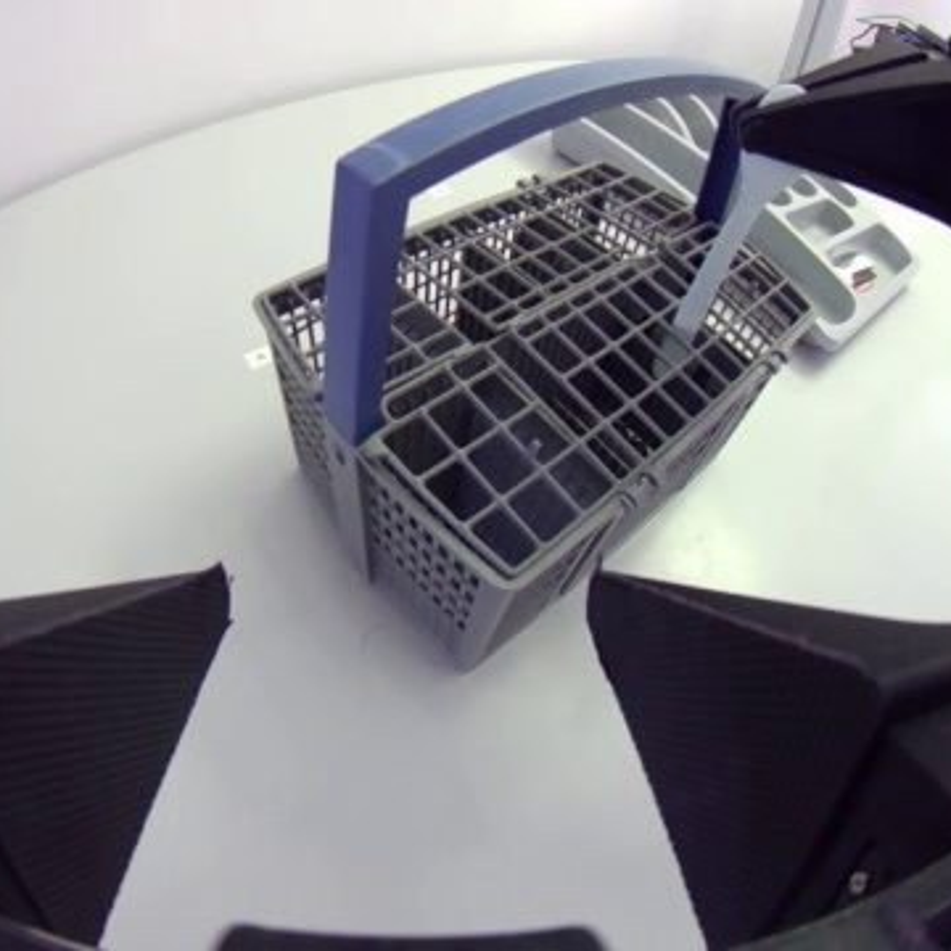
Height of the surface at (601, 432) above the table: 4.6 inches
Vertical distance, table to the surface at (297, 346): 4.6 inches
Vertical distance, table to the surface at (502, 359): 4.6 inches
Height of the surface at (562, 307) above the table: 4.8 inches
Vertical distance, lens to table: 10.7 inches
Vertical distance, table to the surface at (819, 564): 0.0 inches
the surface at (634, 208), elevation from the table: 4.9 inches
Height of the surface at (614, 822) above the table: 0.0 inches
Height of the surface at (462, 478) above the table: 4.4 inches
